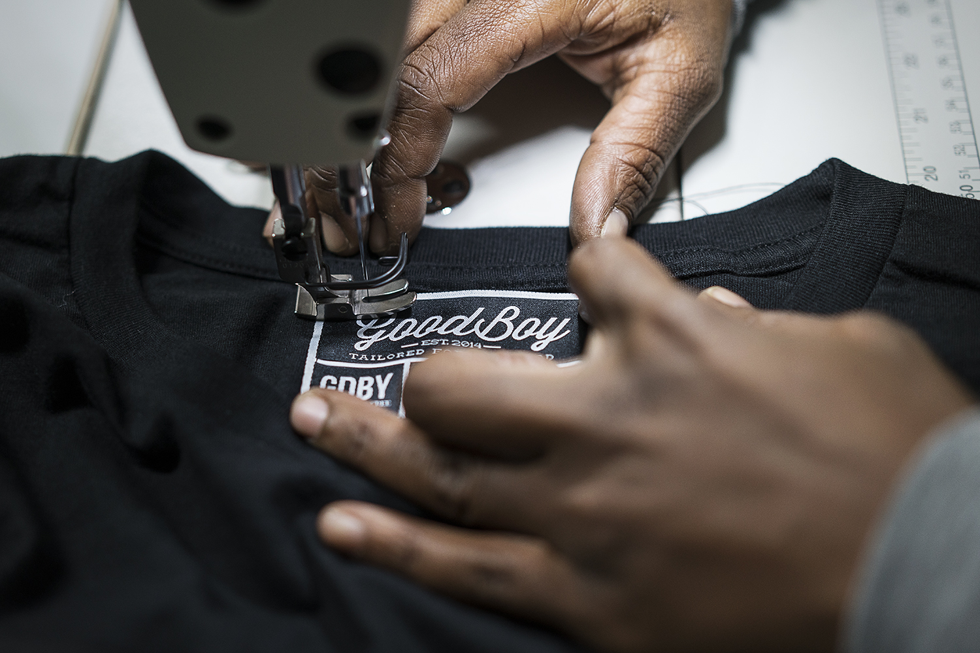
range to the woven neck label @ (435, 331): 8.0 in.
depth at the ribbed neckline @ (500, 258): 8.5 in.
